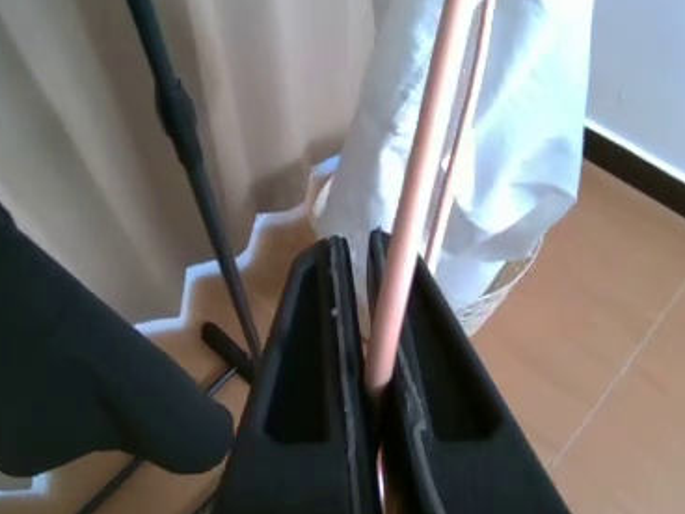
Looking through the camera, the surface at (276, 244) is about 5 feet away.
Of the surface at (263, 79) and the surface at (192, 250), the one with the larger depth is the surface at (192, 250).
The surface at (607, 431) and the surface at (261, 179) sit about 3 feet from each other.
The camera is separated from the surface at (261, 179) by 4 feet.
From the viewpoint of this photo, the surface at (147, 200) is 4 feet away.
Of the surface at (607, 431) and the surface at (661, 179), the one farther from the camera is the surface at (661, 179).
